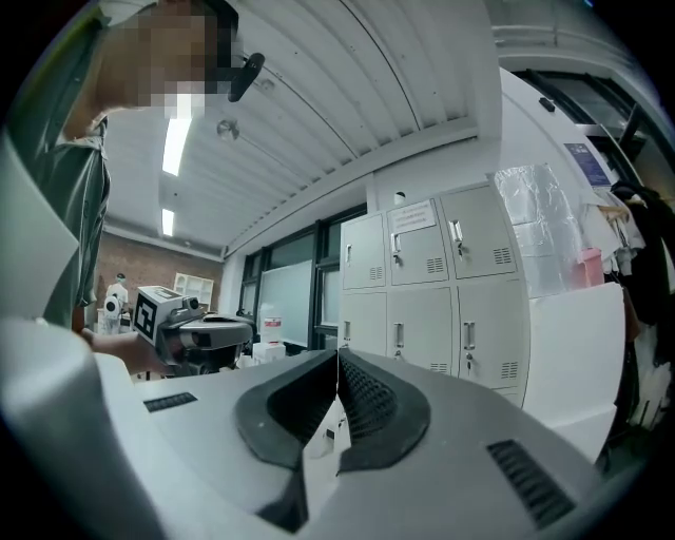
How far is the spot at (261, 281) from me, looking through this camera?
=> roughly 3093 mm
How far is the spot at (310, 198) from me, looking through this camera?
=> roughly 1985 mm
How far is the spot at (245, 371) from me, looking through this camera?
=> roughly 64 mm
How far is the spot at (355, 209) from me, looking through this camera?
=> roughly 2007 mm
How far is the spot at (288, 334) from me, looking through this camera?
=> roughly 2257 mm
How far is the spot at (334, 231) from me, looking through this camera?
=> roughly 2239 mm
